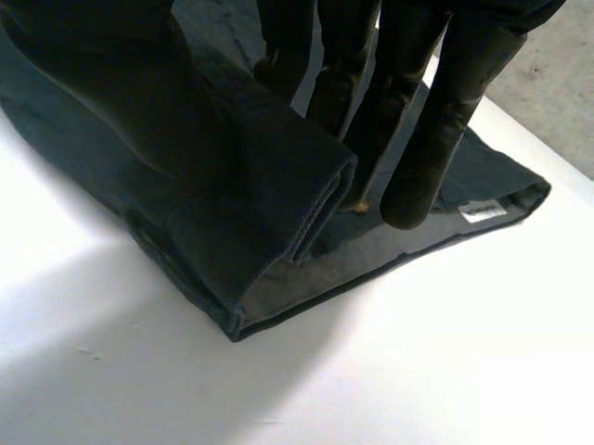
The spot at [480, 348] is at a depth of 232 millimetres.
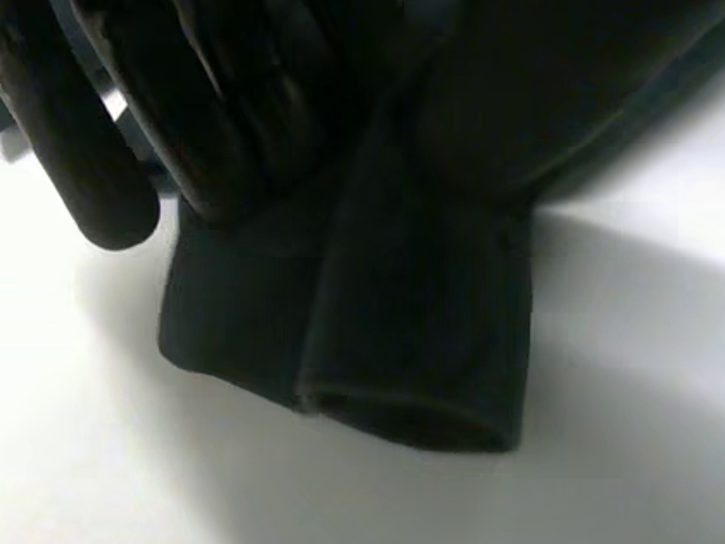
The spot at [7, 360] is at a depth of 271 millimetres.
